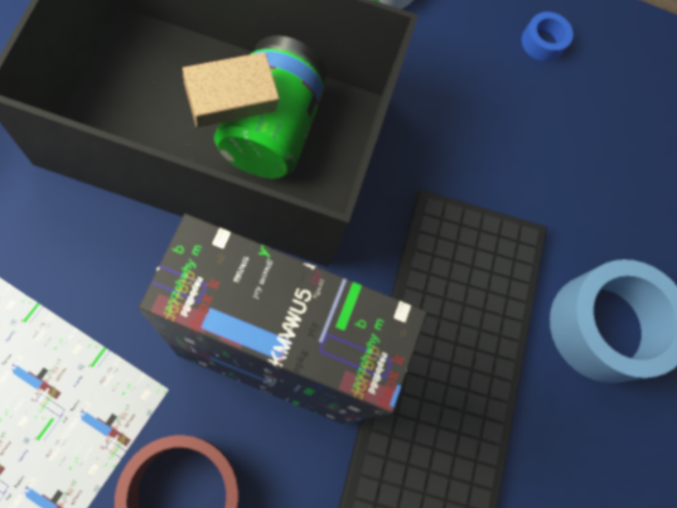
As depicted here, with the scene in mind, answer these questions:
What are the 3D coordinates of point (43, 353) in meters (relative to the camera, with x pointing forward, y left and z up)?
(0.500, 0.260, -0.087)

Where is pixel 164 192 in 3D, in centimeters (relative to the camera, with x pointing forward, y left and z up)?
(51.0, 15.2, 5.4)

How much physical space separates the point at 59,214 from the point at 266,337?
0.311 m

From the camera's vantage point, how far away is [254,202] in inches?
18.48

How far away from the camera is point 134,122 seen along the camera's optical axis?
577 millimetres

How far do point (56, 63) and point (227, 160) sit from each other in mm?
176

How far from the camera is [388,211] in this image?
59.0 cm

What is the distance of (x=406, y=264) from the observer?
56.0cm

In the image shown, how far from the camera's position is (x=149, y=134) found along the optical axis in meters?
0.575

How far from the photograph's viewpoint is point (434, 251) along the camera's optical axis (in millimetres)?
568

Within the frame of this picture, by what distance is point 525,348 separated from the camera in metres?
0.553

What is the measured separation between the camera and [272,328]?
0.340m

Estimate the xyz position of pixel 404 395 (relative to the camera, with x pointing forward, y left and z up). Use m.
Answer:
(0.522, -0.057, -0.125)

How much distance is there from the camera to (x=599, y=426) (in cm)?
55.3
